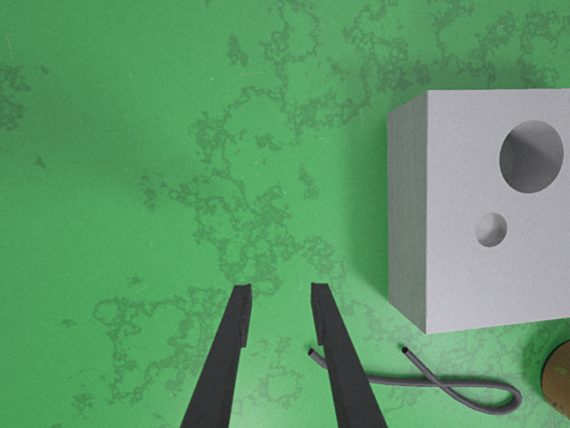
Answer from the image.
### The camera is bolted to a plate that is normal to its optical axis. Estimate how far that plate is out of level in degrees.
8

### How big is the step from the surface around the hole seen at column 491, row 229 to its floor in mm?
6

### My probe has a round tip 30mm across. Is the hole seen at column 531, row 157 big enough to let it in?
yes

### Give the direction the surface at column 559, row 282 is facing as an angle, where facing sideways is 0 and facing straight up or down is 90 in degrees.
90

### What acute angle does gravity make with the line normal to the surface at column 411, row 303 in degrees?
90

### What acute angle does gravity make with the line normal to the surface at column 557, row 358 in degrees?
88

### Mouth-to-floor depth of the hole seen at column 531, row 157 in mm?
34

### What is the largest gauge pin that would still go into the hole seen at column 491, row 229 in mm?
25

